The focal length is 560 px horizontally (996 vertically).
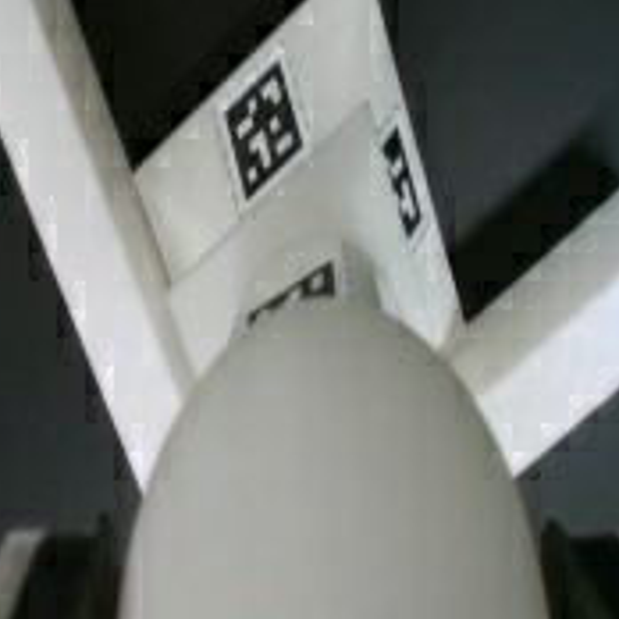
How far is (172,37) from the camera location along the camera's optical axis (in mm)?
184

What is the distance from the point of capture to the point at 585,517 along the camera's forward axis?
22.9 centimetres

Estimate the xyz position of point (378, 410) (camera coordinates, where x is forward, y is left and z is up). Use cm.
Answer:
(7.5, -0.9, -0.8)

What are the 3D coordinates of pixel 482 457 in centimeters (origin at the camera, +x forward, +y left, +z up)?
(7.4, -2.2, -1.1)

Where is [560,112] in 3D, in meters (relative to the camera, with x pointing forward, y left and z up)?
(0.198, -0.087, 0.039)

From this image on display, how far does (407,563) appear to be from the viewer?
74 millimetres

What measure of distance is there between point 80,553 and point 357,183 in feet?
0.260

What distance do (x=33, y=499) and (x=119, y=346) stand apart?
7.1 centimetres

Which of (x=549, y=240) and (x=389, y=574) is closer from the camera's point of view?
(x=389, y=574)

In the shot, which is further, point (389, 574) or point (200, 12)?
point (200, 12)

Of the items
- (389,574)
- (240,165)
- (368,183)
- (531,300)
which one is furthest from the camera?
(531,300)

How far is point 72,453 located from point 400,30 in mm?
147

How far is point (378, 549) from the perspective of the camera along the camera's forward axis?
0.241 feet

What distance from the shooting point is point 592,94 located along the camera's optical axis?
19.7 cm

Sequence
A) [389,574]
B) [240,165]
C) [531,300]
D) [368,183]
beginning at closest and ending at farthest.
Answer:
[389,574] → [368,183] → [240,165] → [531,300]

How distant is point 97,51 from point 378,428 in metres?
0.146

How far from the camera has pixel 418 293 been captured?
140 mm

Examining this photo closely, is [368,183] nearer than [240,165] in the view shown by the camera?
Yes

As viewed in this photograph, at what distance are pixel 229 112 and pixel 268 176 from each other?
1.9cm

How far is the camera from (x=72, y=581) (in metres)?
0.076

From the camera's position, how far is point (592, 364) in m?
0.183

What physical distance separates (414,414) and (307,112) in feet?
0.359

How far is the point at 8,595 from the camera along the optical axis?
74mm
